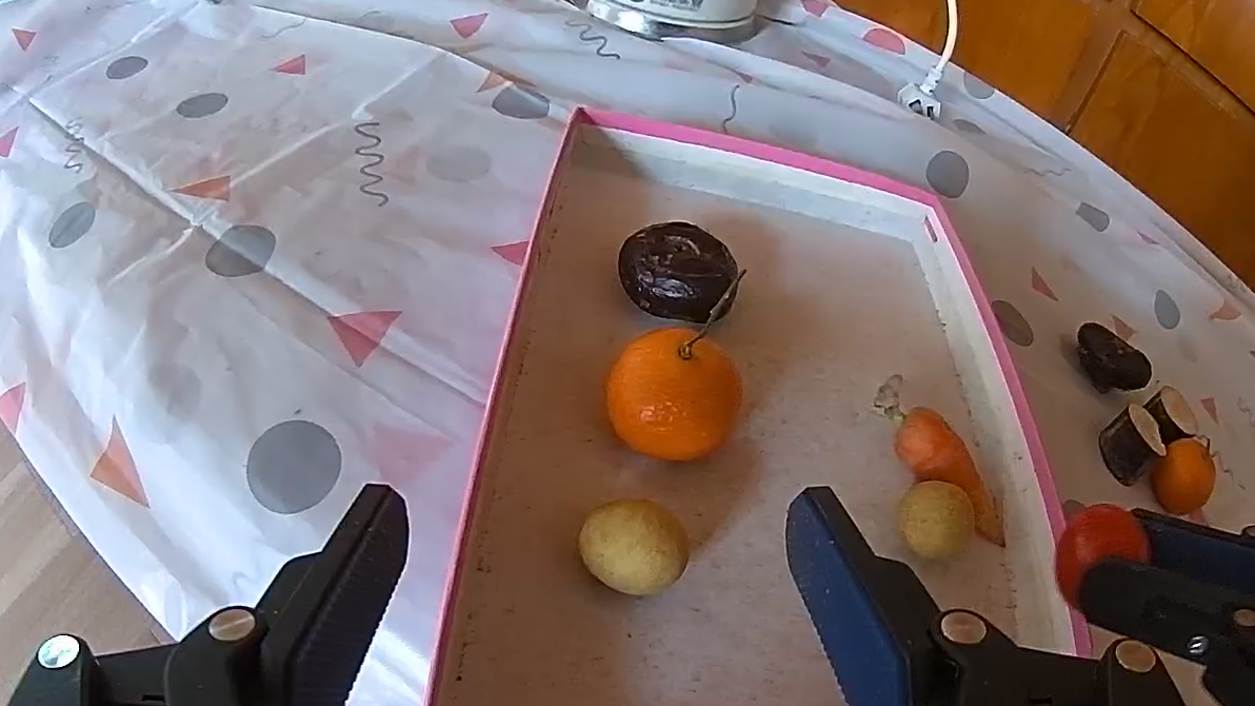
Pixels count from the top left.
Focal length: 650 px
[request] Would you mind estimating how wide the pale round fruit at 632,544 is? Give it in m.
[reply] Something like 0.028 meters.
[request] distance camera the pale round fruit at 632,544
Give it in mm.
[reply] Roughly 156 millimeters from the viewpoint.
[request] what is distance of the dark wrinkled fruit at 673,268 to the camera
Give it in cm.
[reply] Around 22.7 centimeters.
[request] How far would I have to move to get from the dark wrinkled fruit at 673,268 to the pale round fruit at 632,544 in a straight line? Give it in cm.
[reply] They're about 10.5 centimeters apart.
